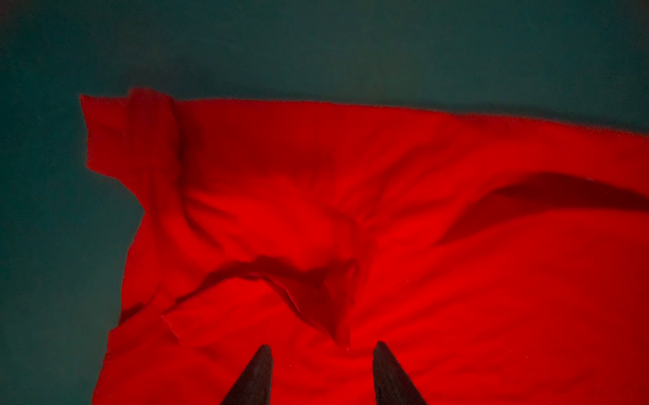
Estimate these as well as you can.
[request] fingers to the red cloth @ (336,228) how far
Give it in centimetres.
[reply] 10.4
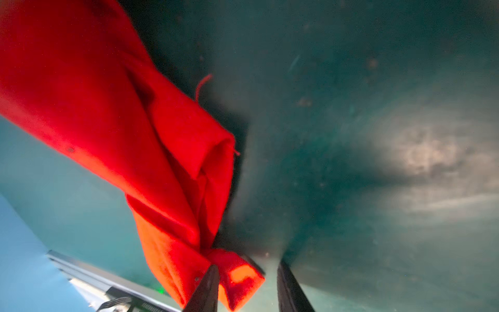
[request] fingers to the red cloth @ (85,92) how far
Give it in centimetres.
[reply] 9.4
